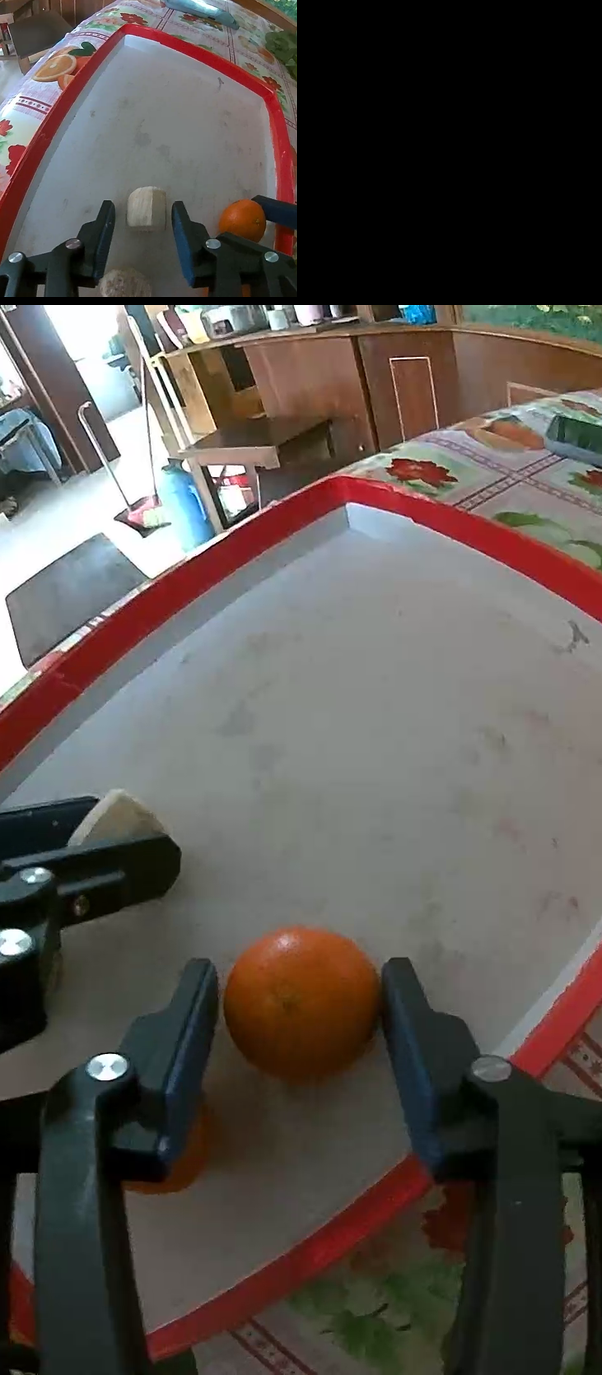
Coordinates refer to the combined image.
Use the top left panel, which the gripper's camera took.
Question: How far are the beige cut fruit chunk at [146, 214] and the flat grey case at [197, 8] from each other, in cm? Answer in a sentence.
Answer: Measured point to point, the beige cut fruit chunk at [146, 214] and the flat grey case at [197, 8] are 38.7 centimetres apart.

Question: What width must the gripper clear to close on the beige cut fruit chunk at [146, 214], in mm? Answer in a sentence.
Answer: For the beige cut fruit chunk at [146, 214], the width is 23 millimetres.

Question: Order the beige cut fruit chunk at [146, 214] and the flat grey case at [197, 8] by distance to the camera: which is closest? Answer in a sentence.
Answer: Of the beige cut fruit chunk at [146, 214] and the flat grey case at [197, 8], the lower depth value goes to the beige cut fruit chunk.

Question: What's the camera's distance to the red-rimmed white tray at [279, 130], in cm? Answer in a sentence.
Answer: From where the picture was taken, the red-rimmed white tray at [279, 130] is about 17.5 centimetres away.

